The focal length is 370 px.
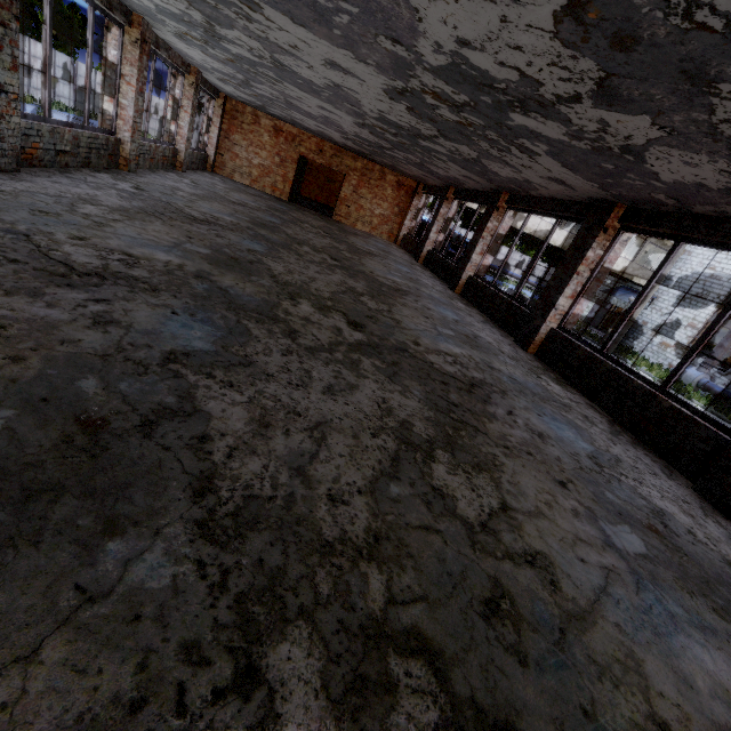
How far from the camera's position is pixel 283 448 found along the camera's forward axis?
8.07 feet

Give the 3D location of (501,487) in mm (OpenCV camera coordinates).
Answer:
(1128, 1006, 3021)

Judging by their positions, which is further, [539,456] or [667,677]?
[539,456]

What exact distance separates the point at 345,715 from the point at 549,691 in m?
1.02

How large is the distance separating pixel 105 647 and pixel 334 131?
15.4 meters

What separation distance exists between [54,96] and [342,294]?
36.5 meters

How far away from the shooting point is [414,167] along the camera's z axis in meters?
13.8

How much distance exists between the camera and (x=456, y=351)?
6031mm

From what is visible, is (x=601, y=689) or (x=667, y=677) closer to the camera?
(x=601, y=689)

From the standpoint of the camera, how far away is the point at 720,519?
4066 millimetres

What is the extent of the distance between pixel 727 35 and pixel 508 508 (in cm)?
328

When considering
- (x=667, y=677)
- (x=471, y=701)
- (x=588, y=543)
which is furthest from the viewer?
(x=588, y=543)

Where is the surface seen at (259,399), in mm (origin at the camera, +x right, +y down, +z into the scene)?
(-823, 263, 2848)

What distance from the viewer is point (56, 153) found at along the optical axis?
6.78 m

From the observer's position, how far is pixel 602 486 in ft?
12.2

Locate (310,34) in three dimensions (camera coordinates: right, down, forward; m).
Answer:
(-0.74, -4.45, 4.91)

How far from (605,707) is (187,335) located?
367cm

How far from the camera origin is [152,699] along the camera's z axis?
1.19 m

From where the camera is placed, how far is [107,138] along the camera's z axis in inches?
327

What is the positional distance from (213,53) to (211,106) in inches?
350

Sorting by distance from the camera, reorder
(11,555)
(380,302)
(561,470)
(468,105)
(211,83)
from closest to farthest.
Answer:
(11,555) → (561,470) → (468,105) → (380,302) → (211,83)

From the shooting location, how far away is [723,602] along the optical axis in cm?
276

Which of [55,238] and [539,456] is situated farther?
[55,238]
